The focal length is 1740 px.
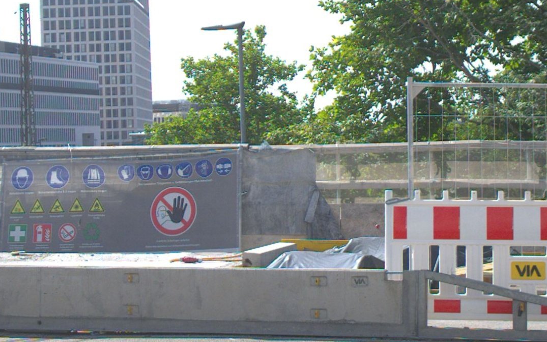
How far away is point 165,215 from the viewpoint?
2351 cm

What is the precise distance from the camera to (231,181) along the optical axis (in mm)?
23208

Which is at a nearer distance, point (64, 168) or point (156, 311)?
point (156, 311)

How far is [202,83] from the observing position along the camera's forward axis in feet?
222

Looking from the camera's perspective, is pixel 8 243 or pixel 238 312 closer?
pixel 238 312

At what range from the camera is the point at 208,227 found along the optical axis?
23.3 metres

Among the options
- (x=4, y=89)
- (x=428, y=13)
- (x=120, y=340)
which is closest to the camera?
(x=120, y=340)

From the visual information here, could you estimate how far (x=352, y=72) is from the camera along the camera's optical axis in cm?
2957

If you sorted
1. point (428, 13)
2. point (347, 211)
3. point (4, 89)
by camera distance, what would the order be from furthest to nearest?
point (4, 89) → point (428, 13) → point (347, 211)

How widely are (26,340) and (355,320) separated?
2523mm

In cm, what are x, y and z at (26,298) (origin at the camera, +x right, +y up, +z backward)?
(-197, -102, -1389)

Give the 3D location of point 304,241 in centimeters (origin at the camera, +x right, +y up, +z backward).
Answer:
(38, -87, -2165)

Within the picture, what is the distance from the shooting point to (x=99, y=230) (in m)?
23.7

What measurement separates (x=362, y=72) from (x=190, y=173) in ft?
19.4

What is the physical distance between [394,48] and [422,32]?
2.20 ft

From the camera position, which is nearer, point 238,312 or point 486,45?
point 238,312

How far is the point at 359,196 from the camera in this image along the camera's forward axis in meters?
23.0

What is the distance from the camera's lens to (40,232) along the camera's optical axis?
78.3ft

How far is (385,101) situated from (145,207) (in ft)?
21.7

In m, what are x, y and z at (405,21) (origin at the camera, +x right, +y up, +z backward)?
(2.05, 2.31, -27.08)

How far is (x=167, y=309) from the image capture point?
44.7 feet

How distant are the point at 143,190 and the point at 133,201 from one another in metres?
0.21

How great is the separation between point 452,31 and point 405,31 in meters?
0.81
